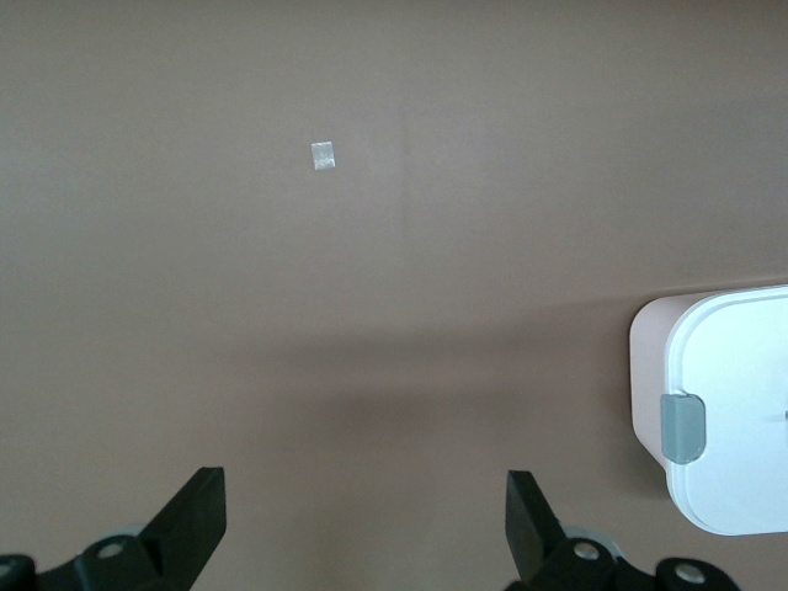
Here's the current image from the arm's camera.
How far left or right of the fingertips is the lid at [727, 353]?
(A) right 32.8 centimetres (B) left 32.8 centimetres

(A) right 32.8 centimetres

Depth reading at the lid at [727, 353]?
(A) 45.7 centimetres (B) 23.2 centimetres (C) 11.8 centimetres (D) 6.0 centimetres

(A) 45.7 centimetres

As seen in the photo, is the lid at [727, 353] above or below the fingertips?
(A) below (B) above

(B) above

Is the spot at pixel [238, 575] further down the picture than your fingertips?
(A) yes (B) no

(A) yes

